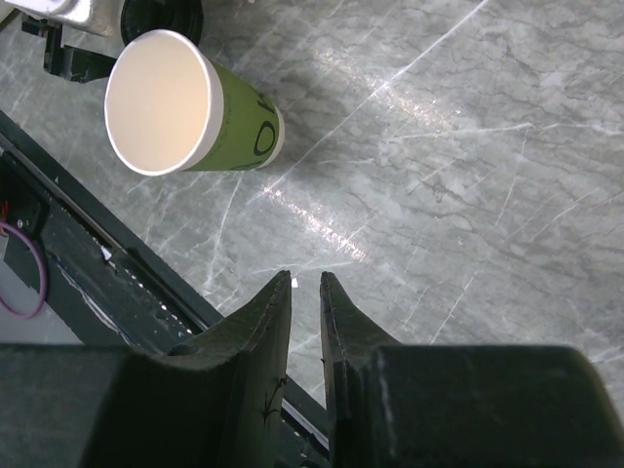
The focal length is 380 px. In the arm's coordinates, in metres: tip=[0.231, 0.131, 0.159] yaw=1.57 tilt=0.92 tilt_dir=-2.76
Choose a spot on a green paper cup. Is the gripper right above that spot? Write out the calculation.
Green paper cup: at (180, 114)
Where the gripper would land: (402, 248)
Gap right in the picture ≈ -0.132 m
Gap up in the picture ≈ 0.093 m
Picture right, in the arm's axes = (cos(yaw), sin(yaw)) = (cos(1.57), sin(1.57)) = (0.001, 1.000)
Picture up, in the arm's axes = (-sin(yaw), cos(yaw)) = (-1.000, 0.001)
Move = gap right * picture right + gap up * picture up = -0.132 * (0.001, 1.000) + 0.093 * (-1.000, 0.001) = (-0.093, -0.132) m
New position = tip + move = (0.231, 0.131) + (-0.093, -0.132) = (0.138, -0.001) m
Distance to move = sqrt((-0.093)^2 + (-0.132)^2) = 0.161 m
Lined up (within 0.02 m)? 0.161 >= 0.02, so no
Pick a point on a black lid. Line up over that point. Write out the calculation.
Black lid: at (180, 17)
Where the gripper would land: (402, 248)
Gap right in the picture ≈ -0.192 m
Gap up in the picture ≈ 0.199 m
Picture right, in the arm's axes = (cos(yaw), sin(yaw)) = (cos(1.57), sin(1.57)) = (0.001, 1.000)
Picture up, in the arm's axes = (-sin(yaw), cos(yaw)) = (-1.000, 0.001)
Move = gap right * picture right + gap up * picture up = -0.192 * (0.001, 1.000) + 0.199 * (-1.000, 0.001) = (-0.199, -0.192) m
New position = tip + move = (0.231, 0.131) + (-0.199, -0.192) = (0.032, -0.061) m
Distance to move = sqrt((-0.199)^2 + (-0.192)^2) = 0.277 m
Already lined up (within 0.02 m)? 0.277 >= 0.02, so no
